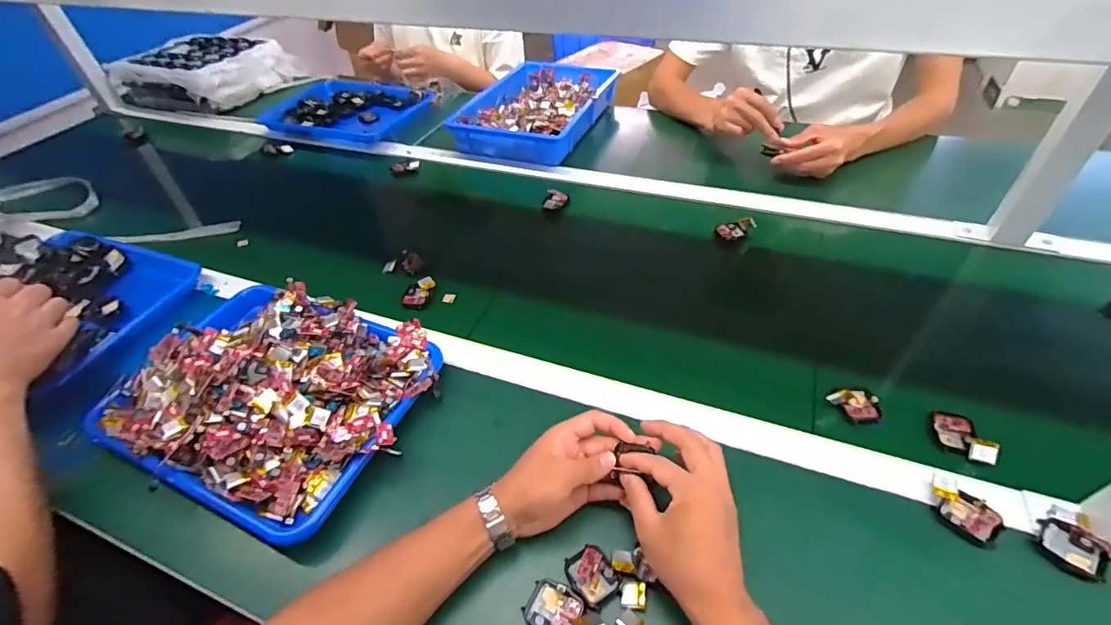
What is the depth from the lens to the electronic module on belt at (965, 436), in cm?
49.7
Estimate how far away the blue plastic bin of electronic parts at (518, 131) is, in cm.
106.0
